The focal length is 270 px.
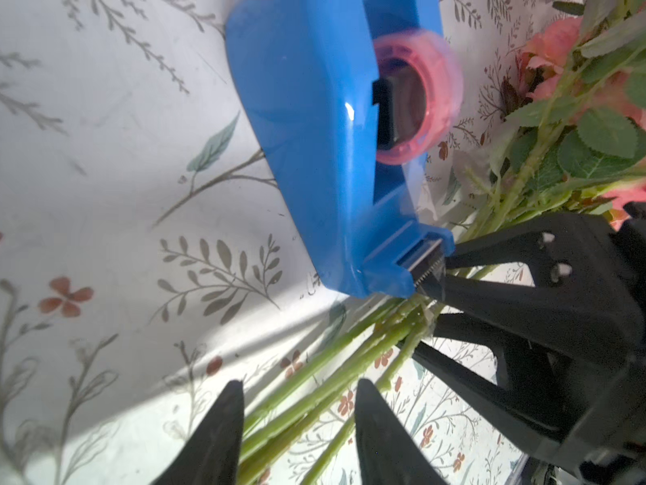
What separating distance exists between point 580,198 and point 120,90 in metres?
0.248

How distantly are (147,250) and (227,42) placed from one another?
0.068m

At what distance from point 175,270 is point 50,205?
3.6 cm

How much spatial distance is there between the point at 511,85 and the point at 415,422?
0.822 feet

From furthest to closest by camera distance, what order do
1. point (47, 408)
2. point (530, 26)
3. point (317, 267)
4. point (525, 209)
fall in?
1. point (530, 26)
2. point (525, 209)
3. point (317, 267)
4. point (47, 408)

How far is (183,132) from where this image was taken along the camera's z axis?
85 millimetres

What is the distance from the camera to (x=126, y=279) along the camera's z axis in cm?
8.0

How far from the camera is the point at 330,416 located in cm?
14.3

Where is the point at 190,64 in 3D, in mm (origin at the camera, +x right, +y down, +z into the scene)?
(-43, -54, 84)

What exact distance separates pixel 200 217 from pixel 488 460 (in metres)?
0.368

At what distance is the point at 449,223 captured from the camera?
193 mm

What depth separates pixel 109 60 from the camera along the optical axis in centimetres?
7.2

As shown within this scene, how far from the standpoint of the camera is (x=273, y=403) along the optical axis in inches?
4.56

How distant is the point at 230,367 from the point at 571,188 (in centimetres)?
21.7

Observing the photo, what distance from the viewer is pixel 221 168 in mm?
94

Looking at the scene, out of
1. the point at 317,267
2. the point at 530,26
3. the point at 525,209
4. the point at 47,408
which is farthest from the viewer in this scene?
the point at 530,26

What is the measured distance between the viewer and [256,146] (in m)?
0.100

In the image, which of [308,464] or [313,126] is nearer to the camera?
[313,126]

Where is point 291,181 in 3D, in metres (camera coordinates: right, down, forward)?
(-0.012, -0.021, 0.101)

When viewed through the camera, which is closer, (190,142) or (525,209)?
(190,142)

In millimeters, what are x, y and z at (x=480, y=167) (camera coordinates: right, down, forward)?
(109, -49, 195)

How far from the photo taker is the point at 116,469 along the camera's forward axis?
0.272 ft
